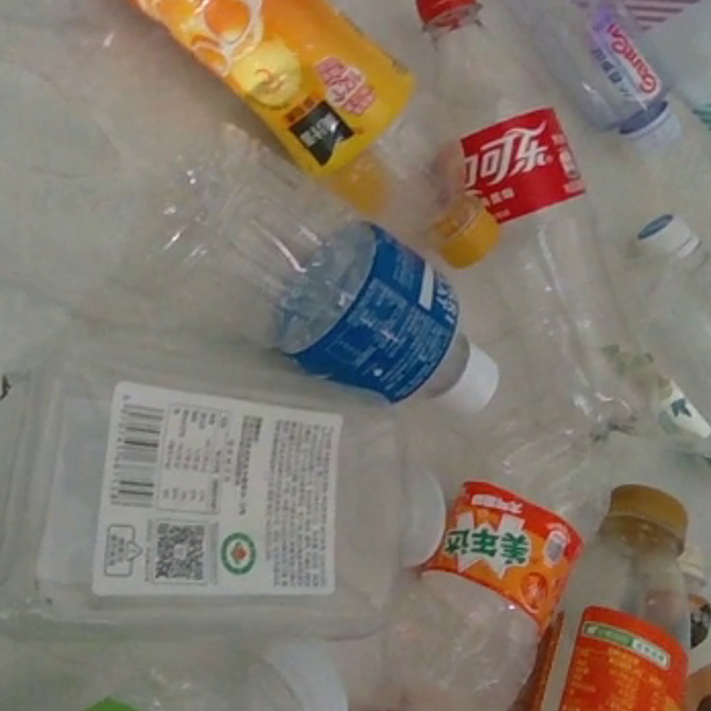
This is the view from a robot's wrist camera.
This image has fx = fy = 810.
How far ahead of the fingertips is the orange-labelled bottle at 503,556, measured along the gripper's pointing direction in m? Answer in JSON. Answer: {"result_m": 0.161}
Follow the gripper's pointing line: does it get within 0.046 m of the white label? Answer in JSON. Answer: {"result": false}
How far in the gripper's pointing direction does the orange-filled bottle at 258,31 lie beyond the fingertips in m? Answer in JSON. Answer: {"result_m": 0.250}
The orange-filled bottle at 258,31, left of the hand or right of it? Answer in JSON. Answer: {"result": "left"}
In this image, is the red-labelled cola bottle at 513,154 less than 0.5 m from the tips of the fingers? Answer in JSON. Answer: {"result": true}
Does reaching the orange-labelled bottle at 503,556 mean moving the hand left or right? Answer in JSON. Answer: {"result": "right"}
